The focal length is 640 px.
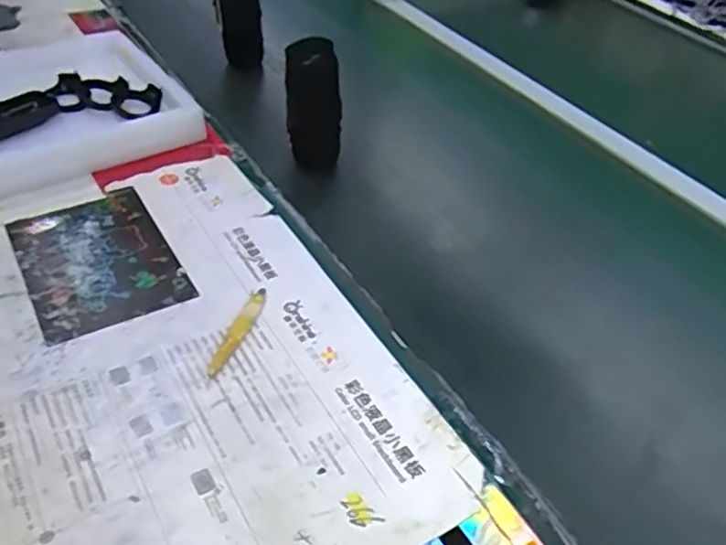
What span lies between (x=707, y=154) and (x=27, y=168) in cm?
139.7

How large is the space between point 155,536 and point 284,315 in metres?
0.237

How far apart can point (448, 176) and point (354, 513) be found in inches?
20.31

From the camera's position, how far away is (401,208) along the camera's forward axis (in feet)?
2.732

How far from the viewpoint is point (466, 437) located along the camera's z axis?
1.792 ft

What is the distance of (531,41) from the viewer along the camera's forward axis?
61.84 inches

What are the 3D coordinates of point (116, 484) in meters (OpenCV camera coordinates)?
(-0.189, 0.162, 0.492)

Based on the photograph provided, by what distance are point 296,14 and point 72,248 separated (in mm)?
801

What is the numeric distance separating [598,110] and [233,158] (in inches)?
44.44

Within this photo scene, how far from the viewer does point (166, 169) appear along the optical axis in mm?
807

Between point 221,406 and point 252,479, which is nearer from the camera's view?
point 252,479

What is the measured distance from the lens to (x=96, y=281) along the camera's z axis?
2.133ft

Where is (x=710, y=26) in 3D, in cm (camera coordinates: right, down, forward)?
(77.4, -54.8, 142.7)

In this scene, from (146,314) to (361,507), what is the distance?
0.287m

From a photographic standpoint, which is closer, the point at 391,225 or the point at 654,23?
the point at 391,225

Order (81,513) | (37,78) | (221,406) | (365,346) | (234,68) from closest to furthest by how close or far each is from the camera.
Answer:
(81,513), (221,406), (365,346), (37,78), (234,68)

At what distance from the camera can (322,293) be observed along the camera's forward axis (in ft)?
2.154

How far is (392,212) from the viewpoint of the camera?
2.713 feet

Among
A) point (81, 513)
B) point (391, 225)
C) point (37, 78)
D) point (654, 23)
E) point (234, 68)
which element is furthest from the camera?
point (654, 23)

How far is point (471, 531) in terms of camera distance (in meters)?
0.485

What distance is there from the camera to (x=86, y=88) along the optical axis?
885mm

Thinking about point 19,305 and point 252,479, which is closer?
point 252,479

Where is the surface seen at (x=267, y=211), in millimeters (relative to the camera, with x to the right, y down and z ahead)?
(-112, -71, 750)
